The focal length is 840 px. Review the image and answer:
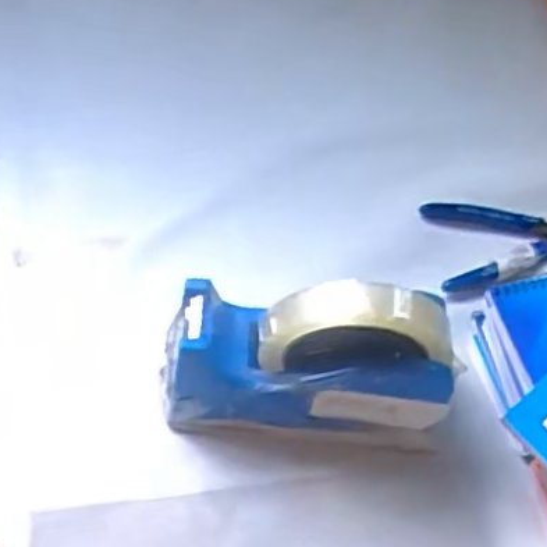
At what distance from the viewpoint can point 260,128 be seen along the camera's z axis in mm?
618

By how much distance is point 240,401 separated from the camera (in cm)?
46.8

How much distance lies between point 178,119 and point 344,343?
255 mm

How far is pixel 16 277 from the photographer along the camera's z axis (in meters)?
0.548

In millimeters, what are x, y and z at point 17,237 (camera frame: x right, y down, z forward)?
(-173, -25, 566)

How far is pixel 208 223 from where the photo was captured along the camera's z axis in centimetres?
56.7

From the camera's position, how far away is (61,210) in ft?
1.912

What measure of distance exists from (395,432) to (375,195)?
0.588 ft

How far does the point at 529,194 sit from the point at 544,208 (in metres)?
0.015

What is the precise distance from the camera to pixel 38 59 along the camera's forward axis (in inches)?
26.28

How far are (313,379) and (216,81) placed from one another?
284 millimetres

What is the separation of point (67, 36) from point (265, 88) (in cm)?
17.3

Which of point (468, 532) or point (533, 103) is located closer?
point (468, 532)

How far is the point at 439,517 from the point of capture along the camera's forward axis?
18.76 inches

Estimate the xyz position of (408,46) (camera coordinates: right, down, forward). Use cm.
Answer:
(10.8, -18.2, 66.8)

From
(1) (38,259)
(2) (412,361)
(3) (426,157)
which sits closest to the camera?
(2) (412,361)

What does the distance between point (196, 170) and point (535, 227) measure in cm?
24.3

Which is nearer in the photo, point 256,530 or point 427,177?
point 256,530

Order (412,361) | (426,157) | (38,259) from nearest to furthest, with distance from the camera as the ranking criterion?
(412,361) < (38,259) < (426,157)

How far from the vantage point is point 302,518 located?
0.476 meters

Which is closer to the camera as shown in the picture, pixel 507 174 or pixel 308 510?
pixel 308 510

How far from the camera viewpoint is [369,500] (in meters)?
0.483

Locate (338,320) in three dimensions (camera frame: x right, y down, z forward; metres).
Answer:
(0.033, 0.023, 0.418)
